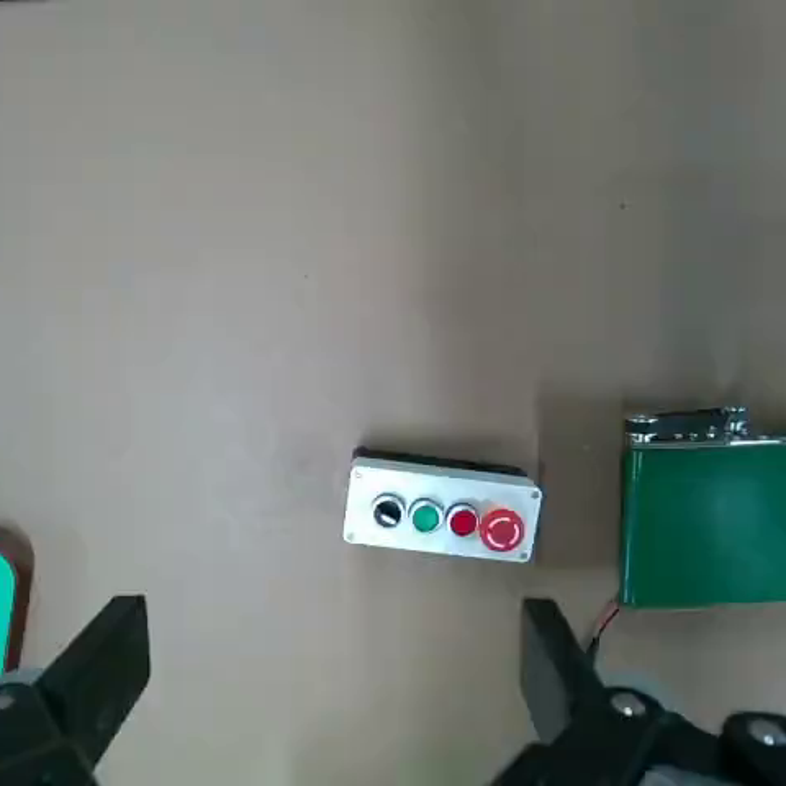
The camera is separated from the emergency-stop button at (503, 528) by 546 millimetres.
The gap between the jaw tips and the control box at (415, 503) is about 405 millimetres.
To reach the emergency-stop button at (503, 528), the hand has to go right.
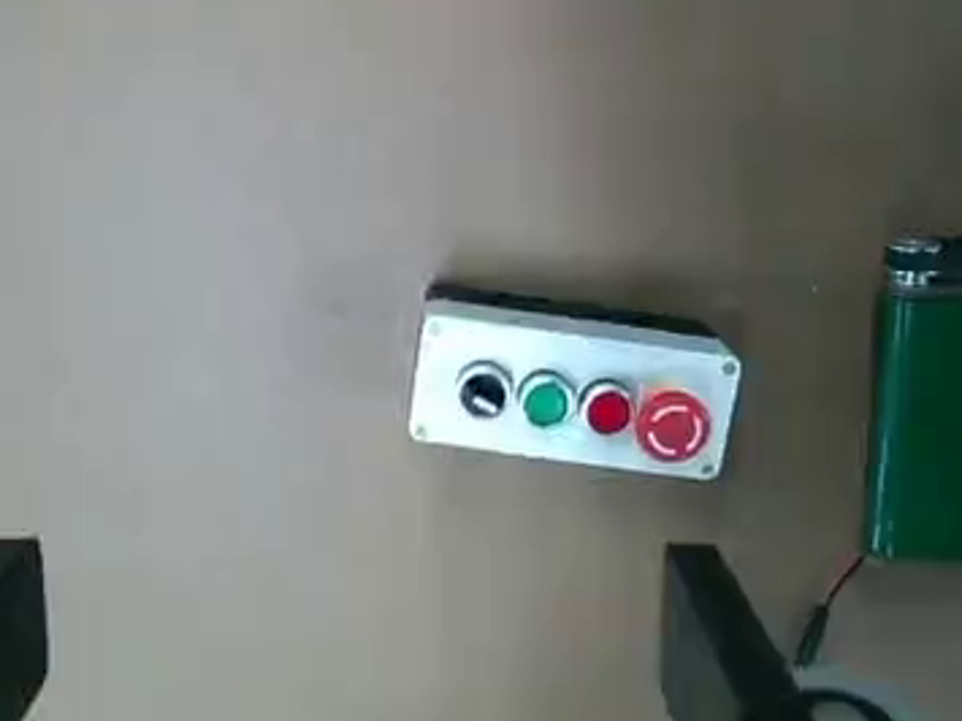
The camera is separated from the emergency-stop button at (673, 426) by 544 millimetres.
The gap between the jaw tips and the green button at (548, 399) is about 406 millimetres.
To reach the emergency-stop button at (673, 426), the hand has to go right.
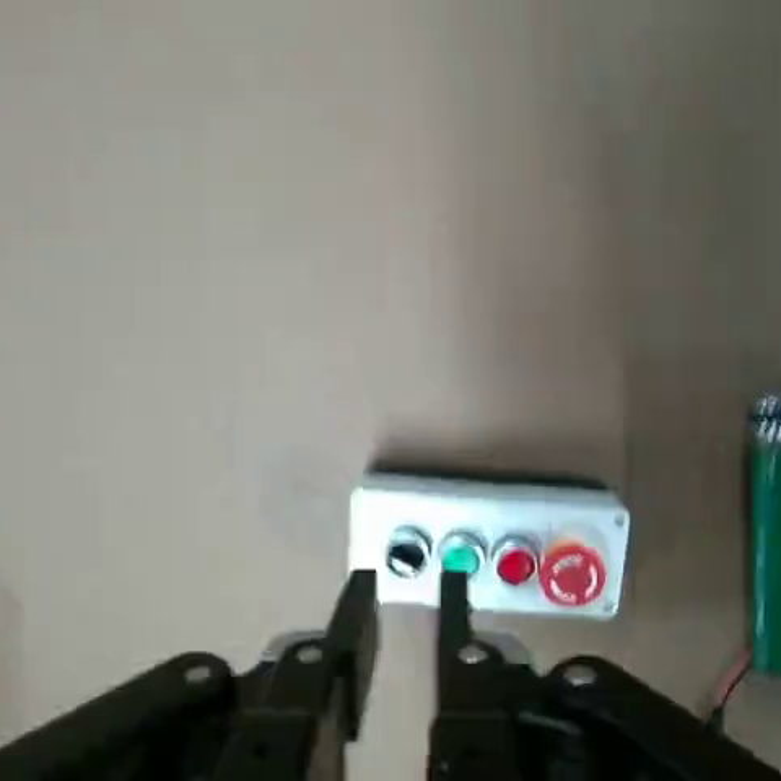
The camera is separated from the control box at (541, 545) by 385 millimetres.
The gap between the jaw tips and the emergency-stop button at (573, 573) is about 234 millimetres.
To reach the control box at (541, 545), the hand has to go right.
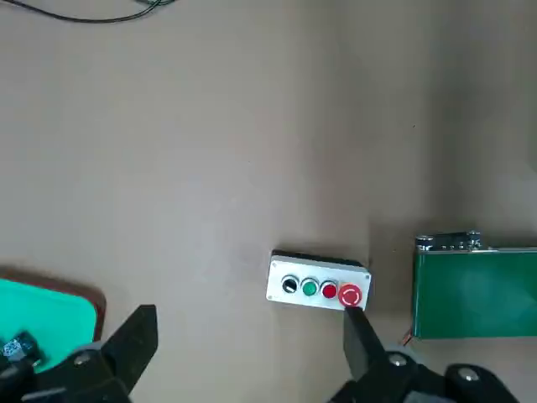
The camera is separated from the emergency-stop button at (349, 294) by 529 millimetres.
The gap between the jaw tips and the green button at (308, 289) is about 399 millimetres.
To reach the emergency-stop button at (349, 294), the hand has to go right.
